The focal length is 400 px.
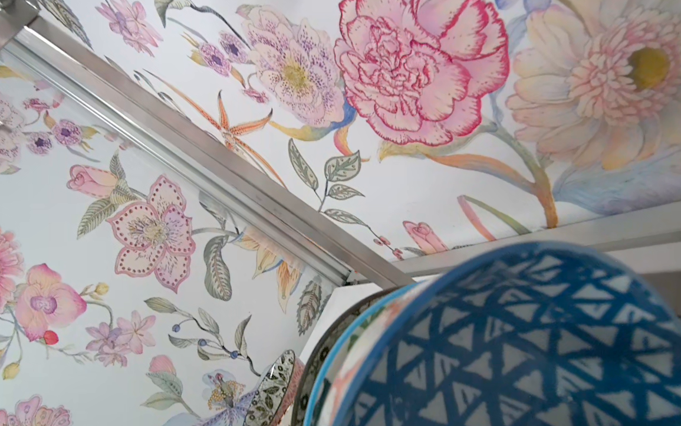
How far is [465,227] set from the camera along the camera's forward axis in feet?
1.371

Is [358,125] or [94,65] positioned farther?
[358,125]

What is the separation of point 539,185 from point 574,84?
0.295 ft

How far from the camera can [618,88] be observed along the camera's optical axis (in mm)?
234

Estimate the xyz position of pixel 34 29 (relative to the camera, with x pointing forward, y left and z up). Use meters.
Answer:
(0.192, 0.153, 0.085)

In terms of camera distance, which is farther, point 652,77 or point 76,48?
point 652,77

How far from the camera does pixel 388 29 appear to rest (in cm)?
28.5

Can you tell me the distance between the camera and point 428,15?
0.263 meters

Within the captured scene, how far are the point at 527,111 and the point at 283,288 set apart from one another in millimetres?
524

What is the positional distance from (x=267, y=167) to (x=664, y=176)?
432 mm

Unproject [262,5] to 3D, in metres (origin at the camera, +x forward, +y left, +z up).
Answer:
(0.326, 0.065, 0.157)

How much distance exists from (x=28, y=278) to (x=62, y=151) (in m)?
0.192

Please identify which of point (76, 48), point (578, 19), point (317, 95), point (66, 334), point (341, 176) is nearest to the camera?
point (76, 48)

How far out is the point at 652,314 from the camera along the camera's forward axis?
11.0 cm

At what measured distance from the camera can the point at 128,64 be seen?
517mm

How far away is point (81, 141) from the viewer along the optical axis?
62.6cm

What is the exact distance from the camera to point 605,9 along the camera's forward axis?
0.211 m
